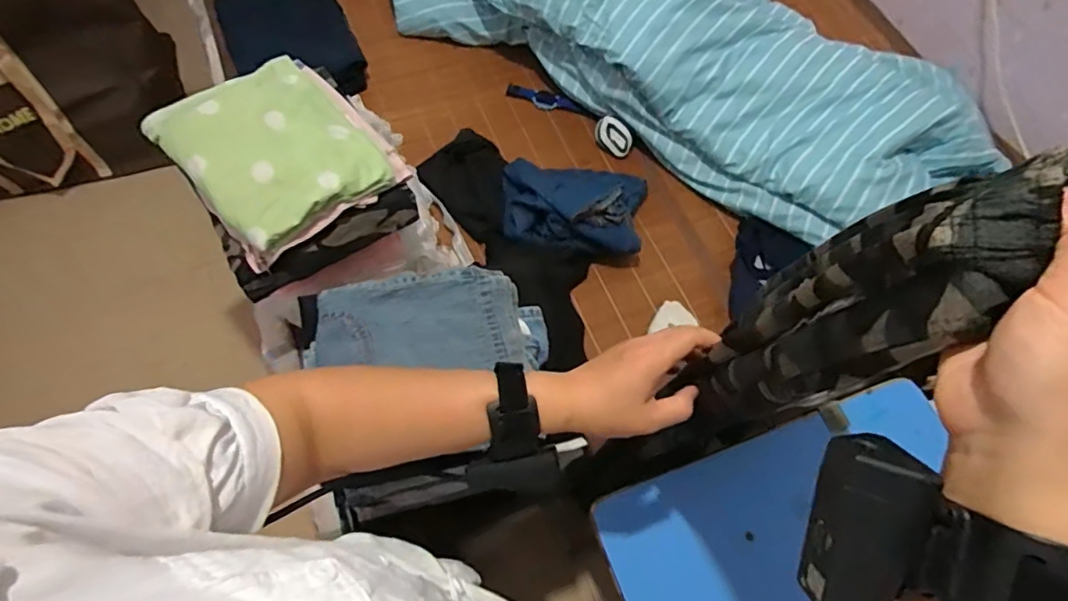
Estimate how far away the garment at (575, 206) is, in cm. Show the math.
Edge pixels: (502, 177), (646, 197)
True size ≈ 27.0 cm
Size in the image = √((646 − 502)² + (197 − 177)²) = 145 px
Focal length ≈ 570 px
Distance = focal length × true size / size in the image = 570 × 27.0 / 145 = 106.1 cm
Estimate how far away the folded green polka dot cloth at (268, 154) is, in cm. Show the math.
Edge pixels: (141, 123), (395, 183)
True size ≈ 36.6 cm
Size in the image = √((395 − 141)² + (183 − 123)²) = 261 px
Distance = focal length × true size / size in the image = 570 × 36.6 / 261 = 79.9 cm
